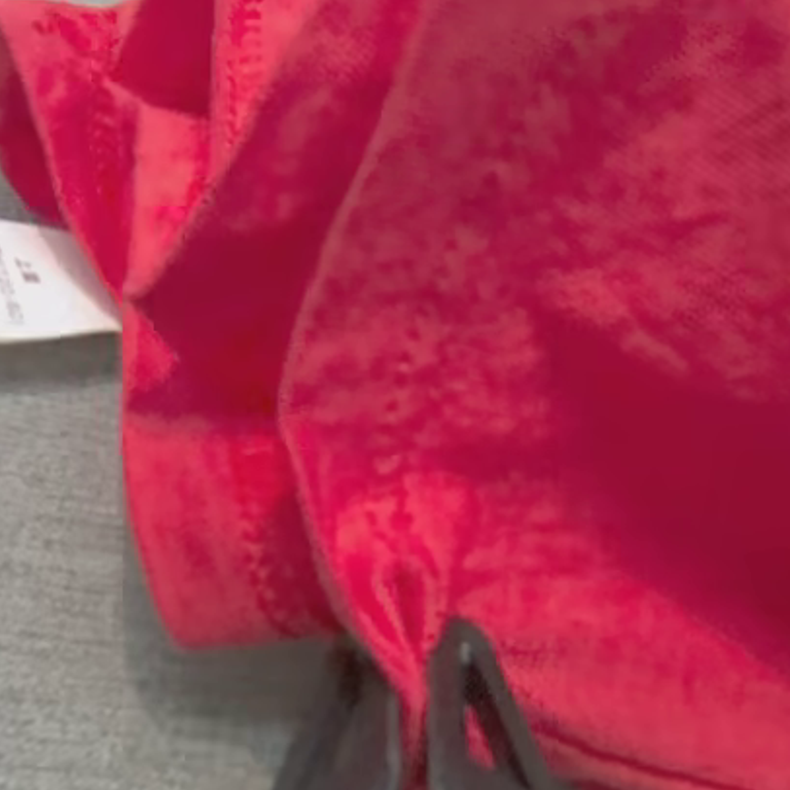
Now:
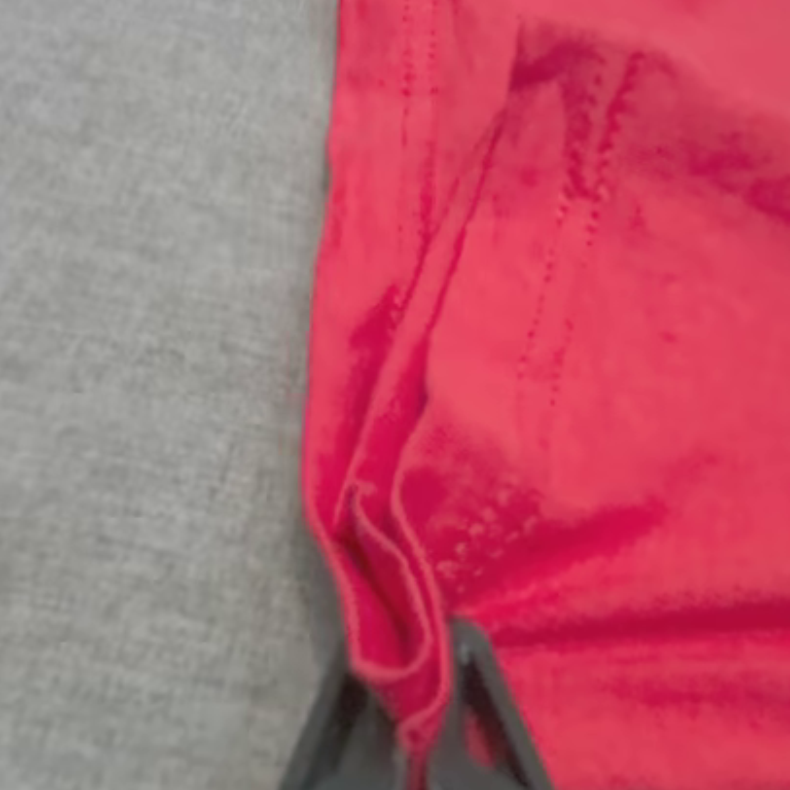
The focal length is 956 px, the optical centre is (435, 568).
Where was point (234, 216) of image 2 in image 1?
out of view
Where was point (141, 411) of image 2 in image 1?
out of view
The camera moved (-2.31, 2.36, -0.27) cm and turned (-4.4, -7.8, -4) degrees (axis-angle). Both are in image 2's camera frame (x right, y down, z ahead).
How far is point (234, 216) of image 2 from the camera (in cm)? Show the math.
In image 1: out of view, so can't triangulate
Depth by eye ≈ 13.8 cm
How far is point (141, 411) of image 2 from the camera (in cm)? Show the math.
In image 1: out of view, so can't triangulate
Depth by eye ≈ 11.5 cm
